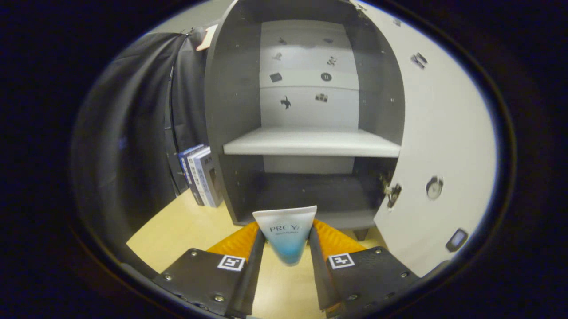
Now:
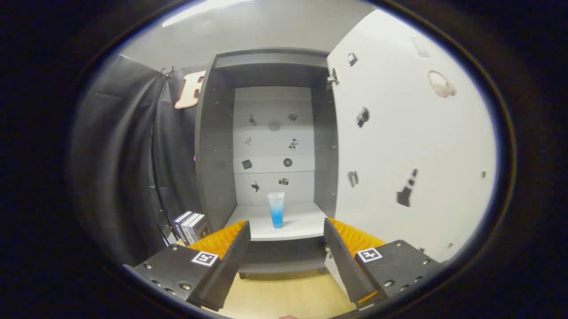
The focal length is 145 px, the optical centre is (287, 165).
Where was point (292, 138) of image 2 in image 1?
[329, 55]
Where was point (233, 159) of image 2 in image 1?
[259, 74]
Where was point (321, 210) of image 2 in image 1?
[370, 132]
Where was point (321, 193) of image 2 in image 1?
[368, 113]
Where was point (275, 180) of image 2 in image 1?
[311, 96]
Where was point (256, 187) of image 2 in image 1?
[287, 103]
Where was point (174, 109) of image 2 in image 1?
[195, 53]
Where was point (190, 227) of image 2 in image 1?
[197, 159]
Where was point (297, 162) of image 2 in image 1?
[337, 78]
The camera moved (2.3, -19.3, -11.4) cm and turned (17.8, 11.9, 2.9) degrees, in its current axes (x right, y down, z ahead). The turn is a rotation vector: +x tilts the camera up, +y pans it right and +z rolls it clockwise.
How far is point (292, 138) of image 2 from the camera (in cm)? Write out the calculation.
Same point in image 1: (329, 55)
Lens distortion: too large to triangulate
Depth by eye ≈ 62.2 cm
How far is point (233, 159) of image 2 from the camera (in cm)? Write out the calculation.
Same point in image 1: (259, 74)
Lens distortion: too large to triangulate
Depth by eye ≈ 59.0 cm
